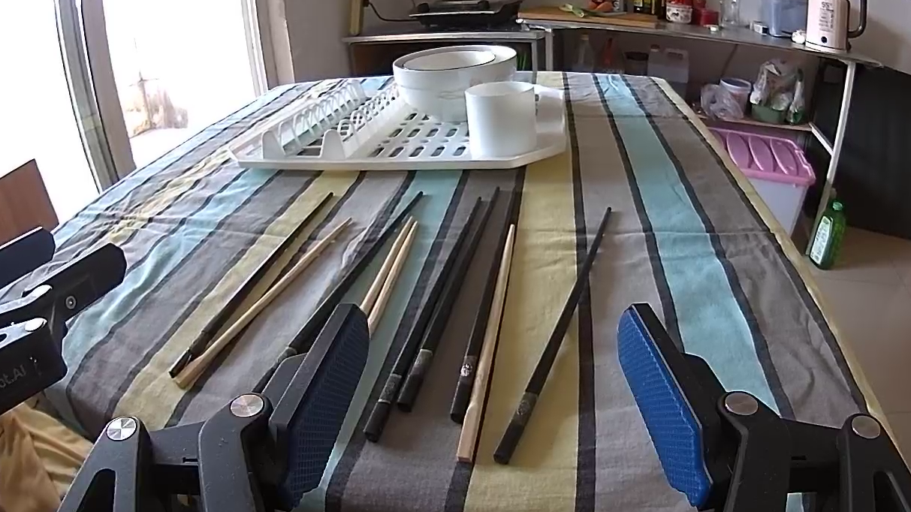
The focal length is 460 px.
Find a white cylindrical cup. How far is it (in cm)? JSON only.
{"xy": [502, 130], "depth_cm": 43.1}
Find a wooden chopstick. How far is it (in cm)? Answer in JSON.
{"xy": [469, 438], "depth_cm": 18.6}
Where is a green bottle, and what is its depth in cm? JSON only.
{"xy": [828, 238], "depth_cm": 125.4}
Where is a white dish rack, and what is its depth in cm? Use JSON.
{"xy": [378, 134], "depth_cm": 53.6}
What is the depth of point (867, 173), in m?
1.389
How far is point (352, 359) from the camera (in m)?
0.101
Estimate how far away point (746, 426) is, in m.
0.064
